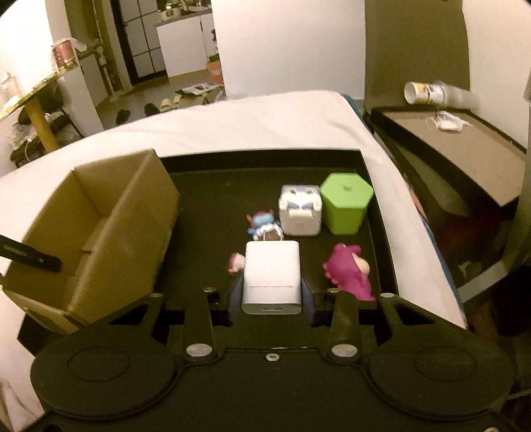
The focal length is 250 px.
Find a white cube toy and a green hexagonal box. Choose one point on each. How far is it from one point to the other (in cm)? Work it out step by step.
White cube toy: at (300, 211), depth: about 25.5 cm
Green hexagonal box: at (347, 202), depth: about 24.4 cm
Difference across the image: about 4.8 cm
Depth difference = 25.5 - 24.4 = 1.1 cm
Total distance = sqrt(difference across the image^2 + depth difference^2) = sqrt(4.8^2 + 1.1^2) = 4.9 cm
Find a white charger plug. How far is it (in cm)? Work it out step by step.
Pixel: (271, 275)
Edge pixels: (243, 277), (300, 277)
Span in pixels = 300 - 243 = 57 px
Actual span: about 3.0 cm
Depth = focal length * actual span / span in pixels = 250 * 3.0 / 57 = 13.2 cm
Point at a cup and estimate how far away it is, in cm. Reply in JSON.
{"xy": [431, 93], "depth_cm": 50.4}
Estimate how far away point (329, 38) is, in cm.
115.4
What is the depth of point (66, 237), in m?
0.254
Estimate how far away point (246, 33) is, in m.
1.118
